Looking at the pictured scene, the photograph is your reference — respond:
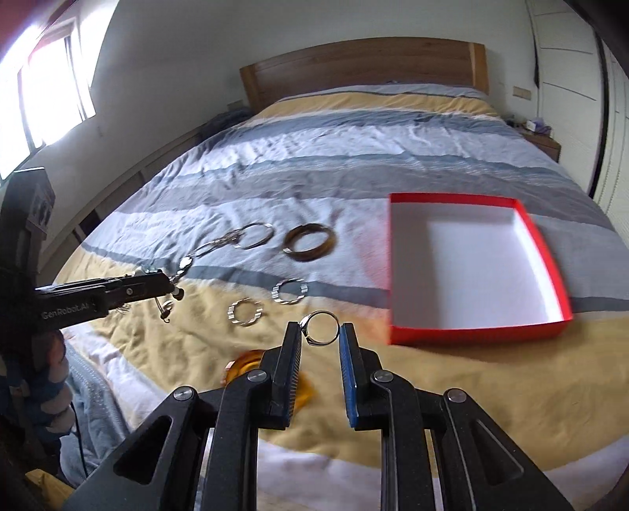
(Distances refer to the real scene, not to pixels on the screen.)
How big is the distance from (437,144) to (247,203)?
544 millimetres

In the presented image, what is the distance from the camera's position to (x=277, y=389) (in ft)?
0.24

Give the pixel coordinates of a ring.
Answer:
(320, 328)

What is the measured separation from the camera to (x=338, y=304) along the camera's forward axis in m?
0.26

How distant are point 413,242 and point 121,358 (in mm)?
448

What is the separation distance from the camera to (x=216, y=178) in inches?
25.98

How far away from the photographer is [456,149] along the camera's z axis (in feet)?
1.74

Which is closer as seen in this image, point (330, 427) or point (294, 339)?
point (294, 339)

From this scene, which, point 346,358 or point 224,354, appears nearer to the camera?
point 346,358

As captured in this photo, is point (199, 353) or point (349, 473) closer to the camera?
point (349, 473)

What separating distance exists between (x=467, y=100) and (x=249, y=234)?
1377 millimetres

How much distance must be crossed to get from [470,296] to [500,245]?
0.10 metres

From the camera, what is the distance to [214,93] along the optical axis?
5.325 ft

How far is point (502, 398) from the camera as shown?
0.14 m

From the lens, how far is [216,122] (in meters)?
1.63

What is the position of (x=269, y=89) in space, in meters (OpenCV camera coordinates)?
(-0.399, -1.415, 1.517)

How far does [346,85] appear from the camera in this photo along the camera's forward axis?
136.2 centimetres

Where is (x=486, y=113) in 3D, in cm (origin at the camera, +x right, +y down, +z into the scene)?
(88.3, -81.8, 85.6)
